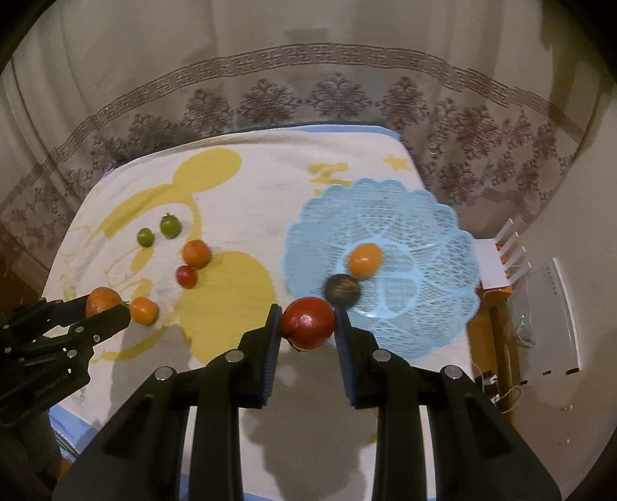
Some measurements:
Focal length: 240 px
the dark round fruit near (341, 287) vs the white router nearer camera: the dark round fruit
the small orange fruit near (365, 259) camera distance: 0.250 m
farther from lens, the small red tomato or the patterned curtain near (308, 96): the patterned curtain
